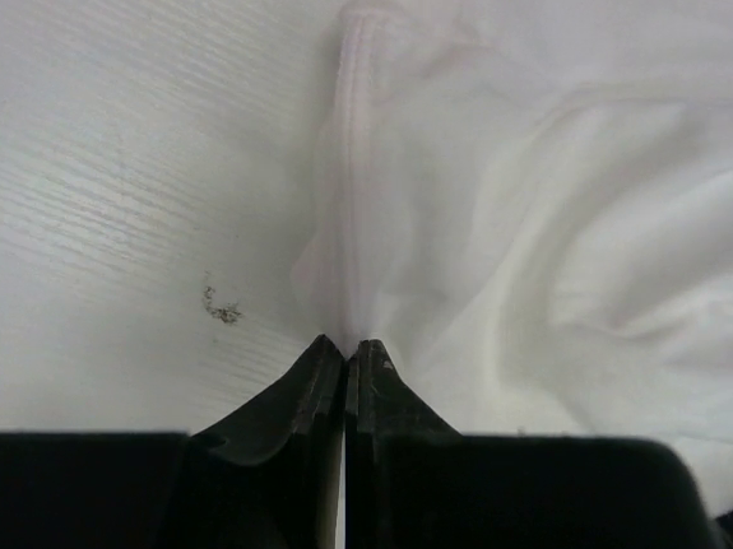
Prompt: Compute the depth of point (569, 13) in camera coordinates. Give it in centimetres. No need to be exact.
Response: 16 cm

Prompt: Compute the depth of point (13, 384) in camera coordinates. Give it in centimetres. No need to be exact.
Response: 18 cm

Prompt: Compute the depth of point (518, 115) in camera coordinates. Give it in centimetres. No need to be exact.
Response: 17 cm

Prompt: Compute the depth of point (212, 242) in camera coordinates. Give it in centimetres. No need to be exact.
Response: 17 cm

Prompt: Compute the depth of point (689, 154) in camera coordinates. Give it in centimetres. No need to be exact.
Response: 18 cm

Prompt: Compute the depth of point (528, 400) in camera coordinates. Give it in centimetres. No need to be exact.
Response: 22 cm

